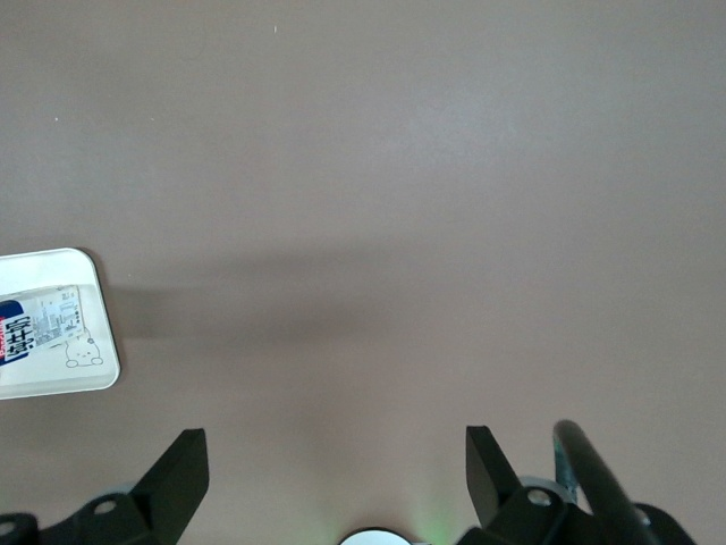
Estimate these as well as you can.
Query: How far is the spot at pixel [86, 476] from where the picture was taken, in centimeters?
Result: 72.2 cm
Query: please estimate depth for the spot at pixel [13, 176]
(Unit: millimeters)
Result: 620 mm
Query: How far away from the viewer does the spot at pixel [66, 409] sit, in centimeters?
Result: 69.6 cm
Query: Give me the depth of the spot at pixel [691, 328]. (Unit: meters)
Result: 0.615 m
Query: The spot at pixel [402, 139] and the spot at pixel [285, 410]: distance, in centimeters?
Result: 43.6 cm
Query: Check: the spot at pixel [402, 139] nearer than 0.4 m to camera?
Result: no
